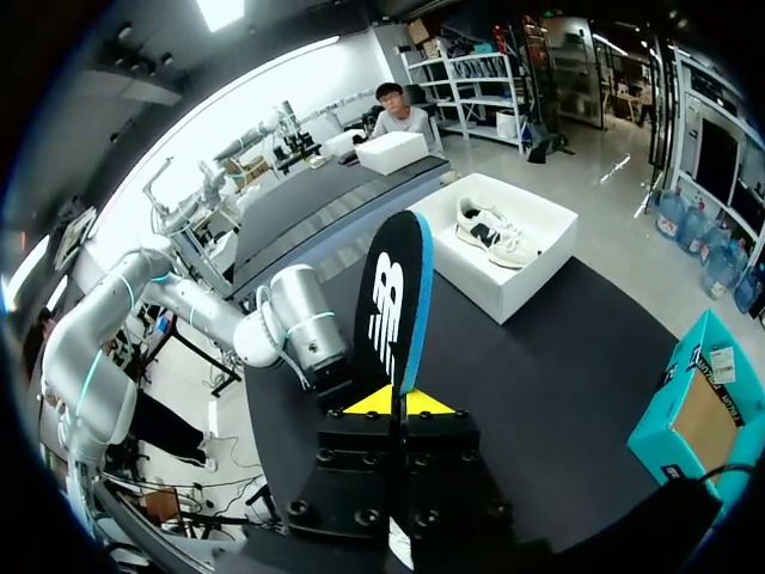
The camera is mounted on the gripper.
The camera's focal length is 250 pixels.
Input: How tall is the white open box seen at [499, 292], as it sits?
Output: 142 mm
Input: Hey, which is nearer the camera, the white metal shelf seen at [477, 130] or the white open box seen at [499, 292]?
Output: the white open box
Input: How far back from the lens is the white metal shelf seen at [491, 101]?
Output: 2481 mm
